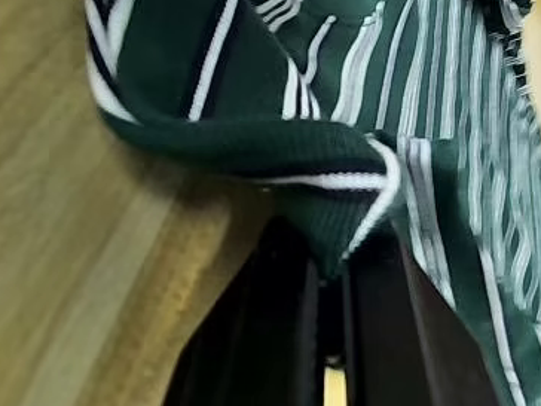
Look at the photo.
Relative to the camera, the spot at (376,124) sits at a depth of 0.147 m.
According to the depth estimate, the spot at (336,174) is 0.076 m from the camera.
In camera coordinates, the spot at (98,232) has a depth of 0.084 m.
